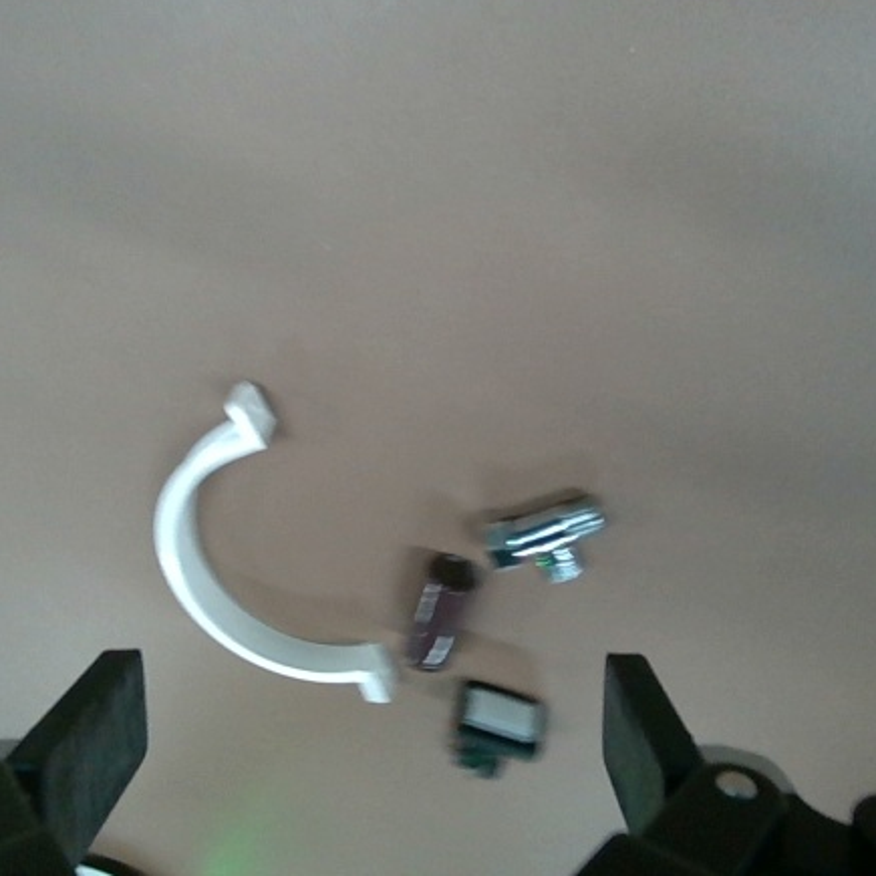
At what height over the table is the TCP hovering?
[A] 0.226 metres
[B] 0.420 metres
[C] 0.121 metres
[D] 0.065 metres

A

